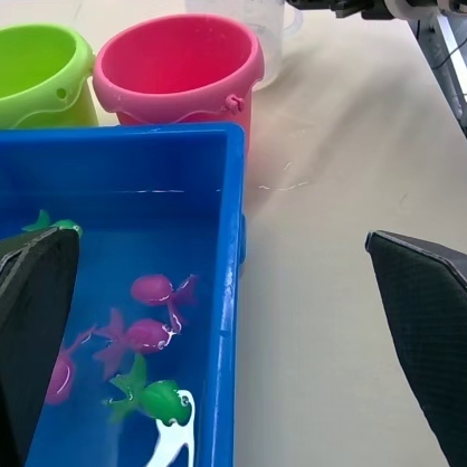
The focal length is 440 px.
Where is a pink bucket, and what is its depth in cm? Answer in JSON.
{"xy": [201, 59], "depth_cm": 35.3}
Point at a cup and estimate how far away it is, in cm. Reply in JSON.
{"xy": [29, 91], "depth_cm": 28.1}
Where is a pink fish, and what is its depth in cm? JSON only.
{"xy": [146, 336], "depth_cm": 22.8}
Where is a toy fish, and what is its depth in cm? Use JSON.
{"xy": [159, 400], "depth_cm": 20.3}
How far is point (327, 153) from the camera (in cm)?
35.1
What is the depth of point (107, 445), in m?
0.199
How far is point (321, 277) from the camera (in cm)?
26.5
